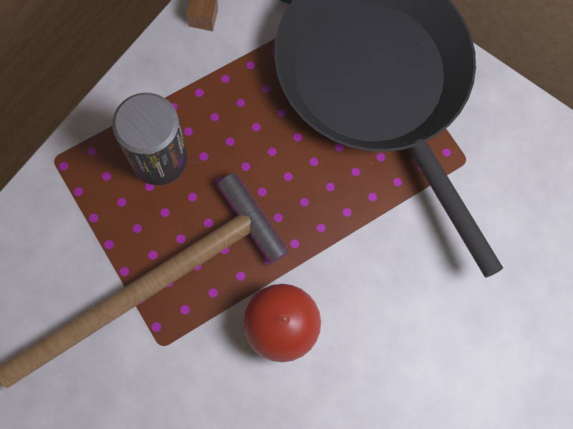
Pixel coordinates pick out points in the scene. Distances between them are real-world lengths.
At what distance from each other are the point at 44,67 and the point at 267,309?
1.063 metres

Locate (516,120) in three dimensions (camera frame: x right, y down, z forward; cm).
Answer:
(28.5, -11.7, 83.9)

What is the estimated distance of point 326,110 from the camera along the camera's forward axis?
0.821 metres

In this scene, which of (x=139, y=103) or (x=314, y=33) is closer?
(x=139, y=103)

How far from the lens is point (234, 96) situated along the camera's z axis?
2.697 ft

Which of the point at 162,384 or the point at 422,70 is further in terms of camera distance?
the point at 422,70

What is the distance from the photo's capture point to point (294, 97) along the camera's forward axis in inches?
31.33

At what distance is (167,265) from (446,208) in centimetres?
31.4

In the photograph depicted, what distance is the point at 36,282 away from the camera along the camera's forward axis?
29.76 inches

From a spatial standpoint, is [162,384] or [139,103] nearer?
[139,103]

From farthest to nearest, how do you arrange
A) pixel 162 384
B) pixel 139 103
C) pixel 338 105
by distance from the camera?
pixel 338 105, pixel 162 384, pixel 139 103

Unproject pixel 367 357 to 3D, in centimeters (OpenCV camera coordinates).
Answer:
(9.0, 16.0, 75.9)

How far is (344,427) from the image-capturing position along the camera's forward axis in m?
0.740

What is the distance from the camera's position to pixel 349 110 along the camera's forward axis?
2.699 feet

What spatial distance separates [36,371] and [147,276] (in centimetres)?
15.8

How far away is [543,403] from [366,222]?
0.933 ft

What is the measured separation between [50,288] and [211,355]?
195mm

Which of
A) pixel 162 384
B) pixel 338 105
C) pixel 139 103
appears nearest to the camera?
pixel 139 103

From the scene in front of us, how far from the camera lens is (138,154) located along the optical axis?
0.679m

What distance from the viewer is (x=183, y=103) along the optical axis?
0.816m

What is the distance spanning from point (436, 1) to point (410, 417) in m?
0.496

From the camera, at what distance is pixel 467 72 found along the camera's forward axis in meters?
0.808

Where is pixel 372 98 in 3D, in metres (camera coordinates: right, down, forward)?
(0.106, -0.142, 0.828)
